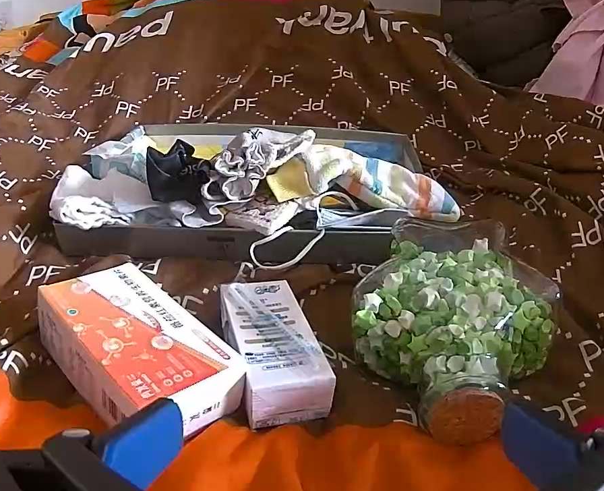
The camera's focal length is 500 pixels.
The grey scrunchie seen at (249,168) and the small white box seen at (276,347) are 15.9 centimetres apart.
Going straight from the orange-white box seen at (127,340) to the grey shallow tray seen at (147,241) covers 16.5 centimetres.
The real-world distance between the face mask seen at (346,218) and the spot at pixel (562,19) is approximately 58.9 centimetres.
